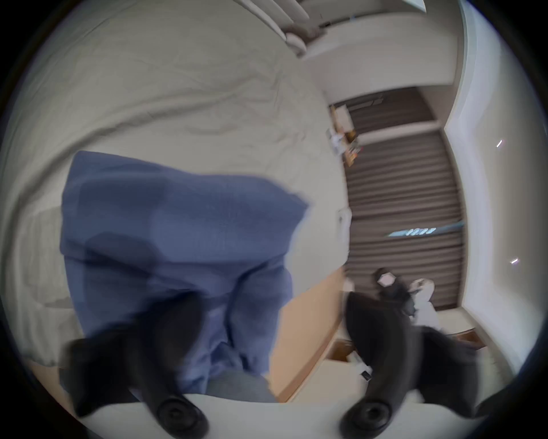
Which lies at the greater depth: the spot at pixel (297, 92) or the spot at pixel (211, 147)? The spot at pixel (297, 92).
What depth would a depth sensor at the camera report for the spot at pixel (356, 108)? 107.2 in.
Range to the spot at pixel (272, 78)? 12.5 in.
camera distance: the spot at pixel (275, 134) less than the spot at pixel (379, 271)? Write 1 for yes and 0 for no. 0
